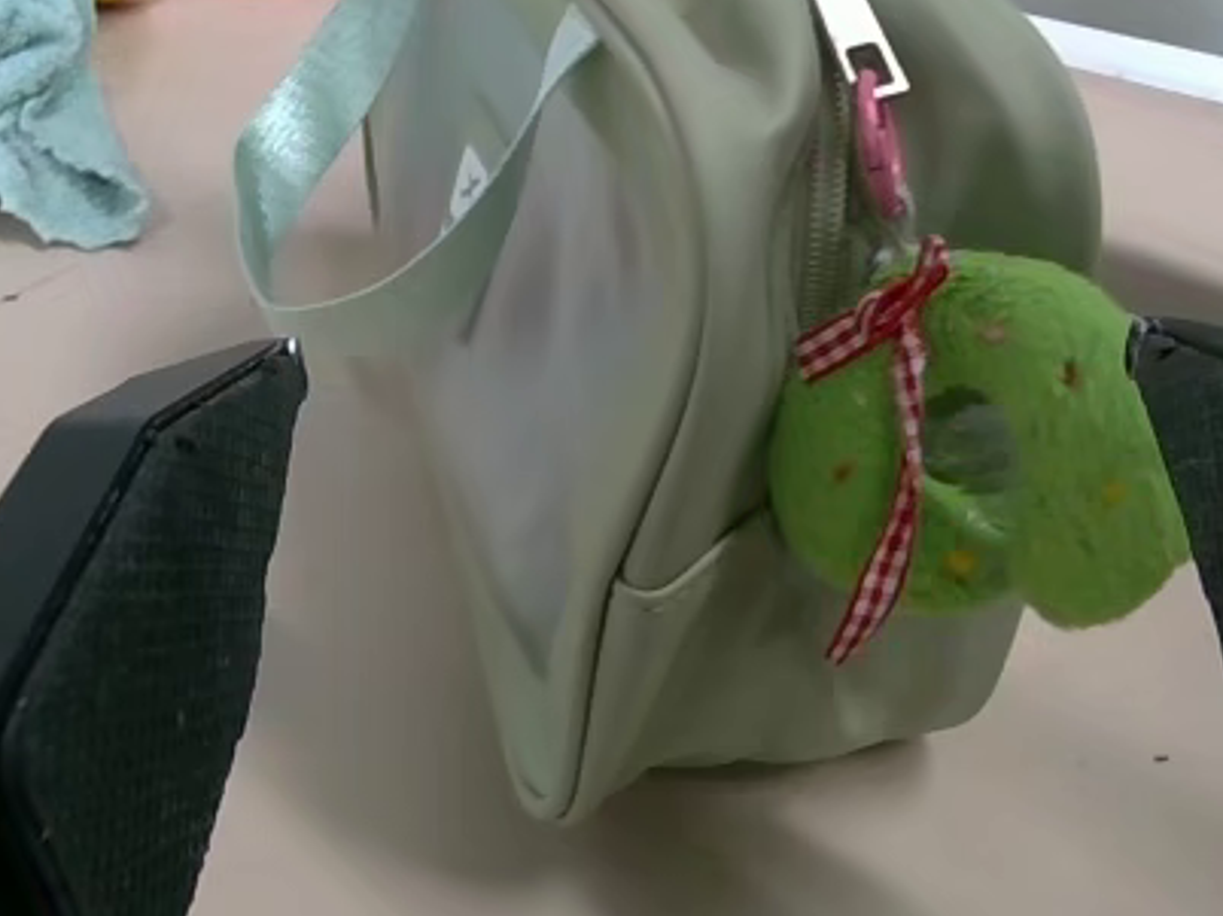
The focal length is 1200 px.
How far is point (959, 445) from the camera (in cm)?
17.0
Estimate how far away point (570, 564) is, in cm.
18.6
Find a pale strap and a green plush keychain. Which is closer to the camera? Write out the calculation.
Pale strap: at (314, 111), depth ≈ 26.6 cm
Green plush keychain: at (962, 451), depth ≈ 17.0 cm
Depths: 17.0 < 26.6
Closer to the camera: green plush keychain
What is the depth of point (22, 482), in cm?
7.3
